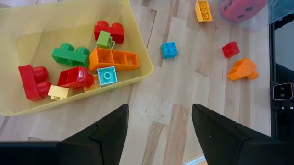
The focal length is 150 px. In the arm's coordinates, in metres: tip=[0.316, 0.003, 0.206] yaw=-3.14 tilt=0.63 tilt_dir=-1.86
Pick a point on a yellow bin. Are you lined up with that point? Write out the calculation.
Yellow bin: pixel (137, 46)
Going straight down, the gripper lands at: (132, 117)
Gap right in the picture ≈ 0.005 m
Gap up in the picture ≈ 0.158 m
Picture right, in the arm's axes = (cos(yaw), sin(yaw)) = (cos(-3.14), sin(-3.14)) = (-1.000, -0.002)
Picture up, in the arm's axes = (-sin(yaw), cos(yaw)) = (0.002, -1.000)
Move = gap right × picture right + gap up × picture up = 0.005 × (-1.000, -0.002) + 0.158 × (0.002, -1.000) = (-0.005, -0.158) m
Goal = tip + move = (0.316, 0.003) + (-0.005, -0.158) = (0.311, -0.155) m
Length of the move = √((-0.005)² + (-0.158)²) = 0.158 m
Lined up (within 0.02 m)? 0.158 ≥ 0.02, so no
